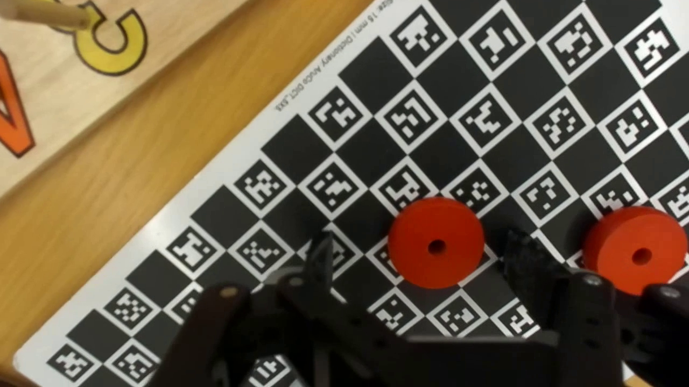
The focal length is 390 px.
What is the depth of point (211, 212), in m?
0.156
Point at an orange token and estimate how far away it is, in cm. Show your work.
Location: (437, 269)
Edge pixels: (397, 272), (474, 213)
Size in the image = √((474 − 397)² + (272 − 213)²) = 97 px
True size ≈ 3.7 cm
Distance = focal length × true size ÷ size in the image = 390 × 3.7 ÷ 97 = 14.9 cm
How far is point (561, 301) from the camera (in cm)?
12.2
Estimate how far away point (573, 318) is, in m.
0.094
